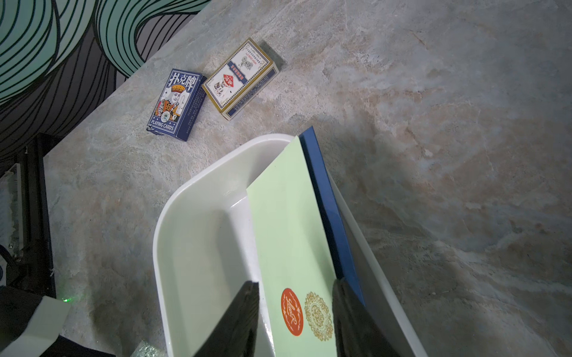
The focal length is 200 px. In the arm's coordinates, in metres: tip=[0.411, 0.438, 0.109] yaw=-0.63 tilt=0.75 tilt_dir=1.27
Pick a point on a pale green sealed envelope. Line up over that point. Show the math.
Pale green sealed envelope: at (291, 241)
Where the gripper would land: (306, 276)
Offset right in the picture ≈ -0.014 m
Offset up in the picture ≈ 0.019 m
Picture right, in the arm's axes = (cos(yaw), sin(yaw)) = (cos(-0.63), sin(-0.63)) = (0.808, -0.589)
Picture up, in the arm's axes = (-sin(yaw), cos(yaw)) = (0.589, 0.808)
Move = offset right × picture right + offset up × picture up = -0.014 × (0.808, -0.589) + 0.019 × (0.589, 0.808) = (0.000, 0.024) m
Target = tip + move = (0.411, 0.438) + (0.000, 0.024) = (0.411, 0.462) m
Distance to move = √(0.000² + 0.024²) = 0.024 m
Lined up to begin with (within 0.02 m)? 0.024 ≥ 0.02, so no
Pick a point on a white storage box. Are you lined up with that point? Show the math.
White storage box: at (197, 234)
Where the gripper would land: (306, 276)
Offset right in the picture ≈ -0.129 m
Offset up in the picture ≈ 0.020 m
Picture right, in the arm's axes = (cos(yaw), sin(yaw)) = (cos(-0.63), sin(-0.63)) = (0.808, -0.589)
Picture up, in the arm's axes = (-sin(yaw), cos(yaw)) = (0.589, 0.808)
Move = offset right × picture right + offset up × picture up = -0.129 × (0.808, -0.589) + 0.020 × (0.589, 0.808) = (-0.092, 0.092) m
Target = tip + move = (0.411, 0.438) + (-0.092, 0.092) = (0.319, 0.530) m
Distance to move = √((-0.092)² + 0.092²) = 0.130 m
Lined up (within 0.02 m)? 0.130 ≥ 0.02, so no
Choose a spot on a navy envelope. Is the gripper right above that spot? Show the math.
Navy envelope: at (325, 197)
Where the gripper would land: (306, 276)
Offset right in the picture ≈ 0.014 m
Offset up in the picture ≈ 0.044 m
Picture right, in the arm's axes = (cos(yaw), sin(yaw)) = (cos(-0.63), sin(-0.63)) = (0.808, -0.589)
Picture up, in the arm's axes = (-sin(yaw), cos(yaw)) = (0.589, 0.808)
Move = offset right × picture right + offset up × picture up = 0.014 × (0.808, -0.589) + 0.044 × (0.589, 0.808) = (0.037, 0.027) m
Target = tip + move = (0.411, 0.438) + (0.037, 0.027) = (0.448, 0.465) m
Distance to move = √(0.037² + 0.027²) = 0.046 m
Lined up (within 0.02 m)? 0.046 ≥ 0.02, so no
